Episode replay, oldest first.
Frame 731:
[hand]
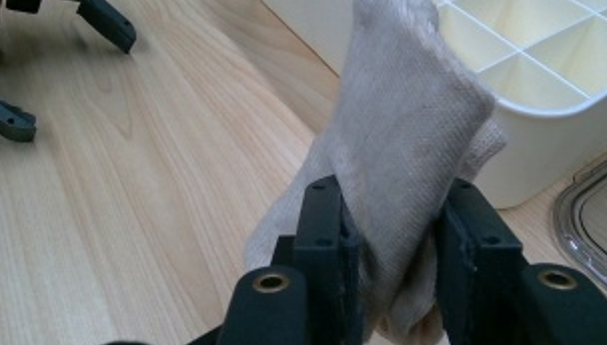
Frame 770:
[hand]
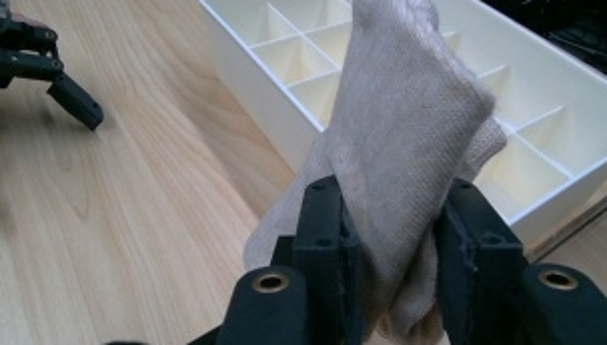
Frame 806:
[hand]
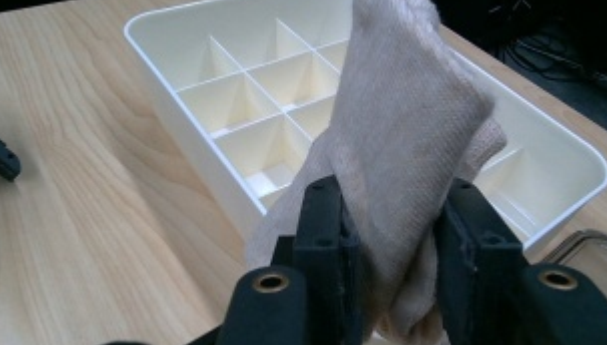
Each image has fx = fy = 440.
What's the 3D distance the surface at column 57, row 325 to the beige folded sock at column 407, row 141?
24.6 centimetres
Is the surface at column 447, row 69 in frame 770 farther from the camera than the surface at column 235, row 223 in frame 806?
nope
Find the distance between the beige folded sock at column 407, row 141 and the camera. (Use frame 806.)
8.1 centimetres
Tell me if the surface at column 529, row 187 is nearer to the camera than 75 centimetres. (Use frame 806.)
yep
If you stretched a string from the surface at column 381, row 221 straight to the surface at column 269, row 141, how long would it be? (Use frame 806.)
23.6 centimetres
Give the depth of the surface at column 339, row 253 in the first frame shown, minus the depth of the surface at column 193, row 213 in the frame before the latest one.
-22.1 centimetres
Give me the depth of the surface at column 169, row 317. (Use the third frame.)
25.6 centimetres
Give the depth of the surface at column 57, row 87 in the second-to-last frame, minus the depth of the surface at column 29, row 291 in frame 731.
10.8 centimetres
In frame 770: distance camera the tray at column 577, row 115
30.0 centimetres
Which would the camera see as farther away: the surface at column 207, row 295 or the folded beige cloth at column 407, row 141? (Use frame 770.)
the surface at column 207, row 295
